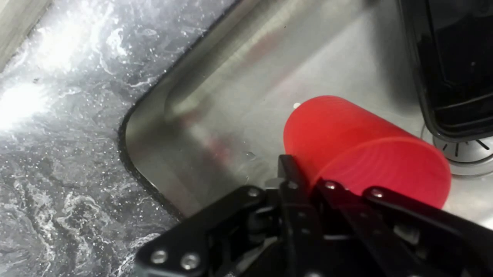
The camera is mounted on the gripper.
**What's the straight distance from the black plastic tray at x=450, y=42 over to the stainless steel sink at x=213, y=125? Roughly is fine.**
0.28 metres

